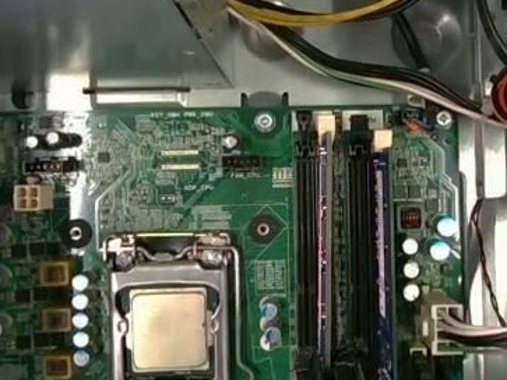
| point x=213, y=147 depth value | 22.6 cm |
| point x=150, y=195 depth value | 22.7 cm |
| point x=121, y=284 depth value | 22.4 cm |
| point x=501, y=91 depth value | 19.3 cm |
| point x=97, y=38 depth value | 13.8 cm |
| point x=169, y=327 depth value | 22.3 cm |
